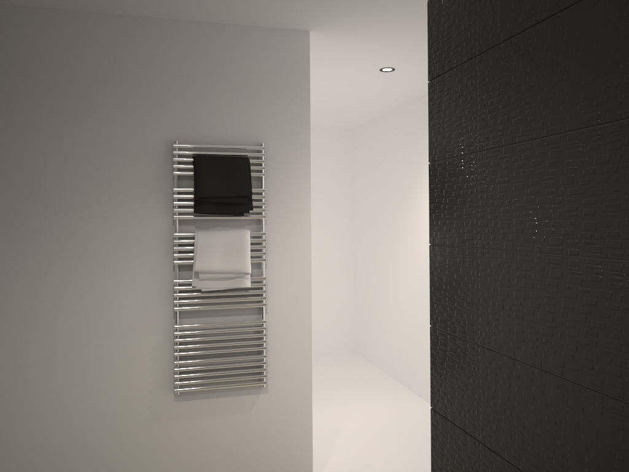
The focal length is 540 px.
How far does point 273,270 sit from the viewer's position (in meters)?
2.92

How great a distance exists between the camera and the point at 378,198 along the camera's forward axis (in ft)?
18.0

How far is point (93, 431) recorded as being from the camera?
2.67 metres

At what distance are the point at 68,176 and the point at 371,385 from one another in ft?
11.0

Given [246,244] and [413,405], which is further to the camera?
[413,405]

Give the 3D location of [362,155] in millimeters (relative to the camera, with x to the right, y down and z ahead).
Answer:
(523, -682, 5903)

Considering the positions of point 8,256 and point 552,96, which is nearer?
point 552,96

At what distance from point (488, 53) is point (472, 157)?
0.29m

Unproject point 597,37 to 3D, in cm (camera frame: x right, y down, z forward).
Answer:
(59, -38, 114)

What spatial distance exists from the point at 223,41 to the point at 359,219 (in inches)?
135

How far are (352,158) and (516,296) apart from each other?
488cm

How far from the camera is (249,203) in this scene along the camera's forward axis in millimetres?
2807

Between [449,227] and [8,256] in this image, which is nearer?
[449,227]

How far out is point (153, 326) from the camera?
108 inches

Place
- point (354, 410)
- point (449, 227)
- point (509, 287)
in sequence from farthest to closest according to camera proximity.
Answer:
point (354, 410) > point (449, 227) > point (509, 287)

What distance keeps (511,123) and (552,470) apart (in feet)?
2.80

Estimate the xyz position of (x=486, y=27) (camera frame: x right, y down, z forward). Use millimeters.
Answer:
(485, -535, 1533)

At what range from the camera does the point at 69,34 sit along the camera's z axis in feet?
8.72

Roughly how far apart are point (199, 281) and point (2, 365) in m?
0.98

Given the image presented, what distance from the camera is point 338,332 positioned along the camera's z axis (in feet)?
20.2

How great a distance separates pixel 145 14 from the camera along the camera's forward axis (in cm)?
273

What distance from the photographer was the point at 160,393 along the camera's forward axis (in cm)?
276

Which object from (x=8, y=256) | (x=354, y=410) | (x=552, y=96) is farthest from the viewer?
(x=354, y=410)
